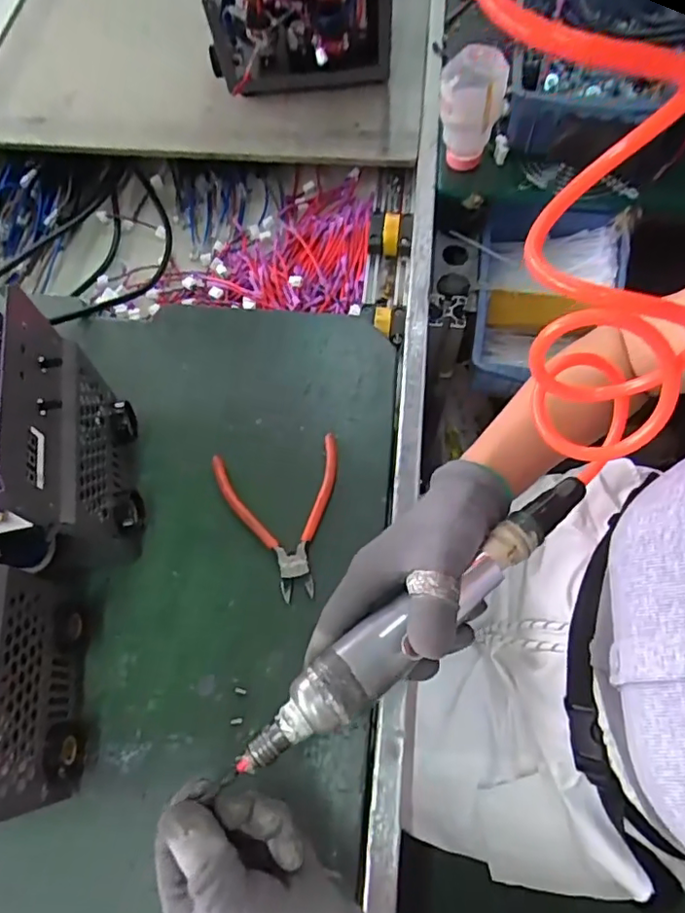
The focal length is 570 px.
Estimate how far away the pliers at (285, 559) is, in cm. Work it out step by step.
Edges: (331, 434), (287, 603)
Real size across the view ≈ 15.2 cm
Size in pixels = √((331 − 287)² + (603 − 434)²) = 175 px
Depth = focal length × real size / size in pixels = 570 × 15.2 / 175 = 49.5 cm
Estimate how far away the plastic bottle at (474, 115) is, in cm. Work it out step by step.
Edges: (480, 43), (459, 171)
Real size across the view ≈ 13.7 cm
Size in pixels = √((480 − 459)² + (171 − 43)²) = 130 px
Depth = focal length × real size / size in pixels = 570 × 13.7 / 130 = 60.1 cm
